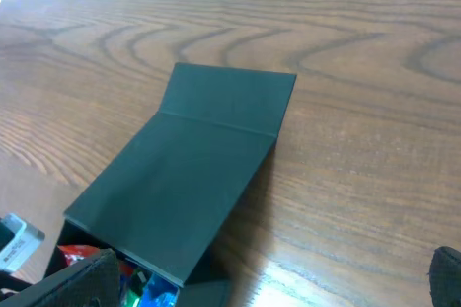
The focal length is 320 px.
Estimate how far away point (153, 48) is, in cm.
50.8
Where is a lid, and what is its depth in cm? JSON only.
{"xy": [153, 206], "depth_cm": 34.9}
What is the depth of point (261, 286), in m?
0.334
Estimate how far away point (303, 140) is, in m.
0.353
